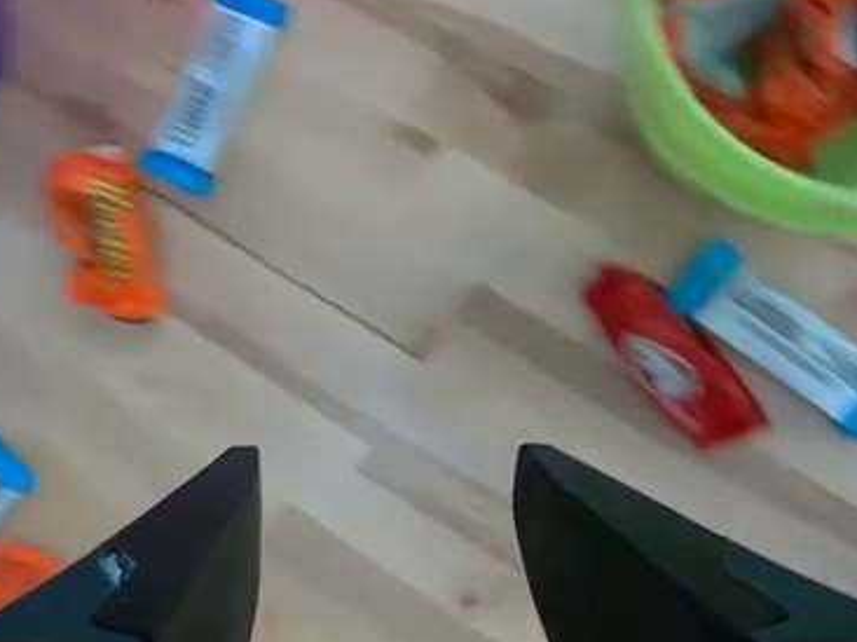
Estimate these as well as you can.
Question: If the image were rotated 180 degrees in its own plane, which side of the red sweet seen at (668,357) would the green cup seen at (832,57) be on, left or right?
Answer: left

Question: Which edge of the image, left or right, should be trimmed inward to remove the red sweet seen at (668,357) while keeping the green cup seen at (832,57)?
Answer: left

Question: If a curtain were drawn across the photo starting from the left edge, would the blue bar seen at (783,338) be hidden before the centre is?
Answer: no

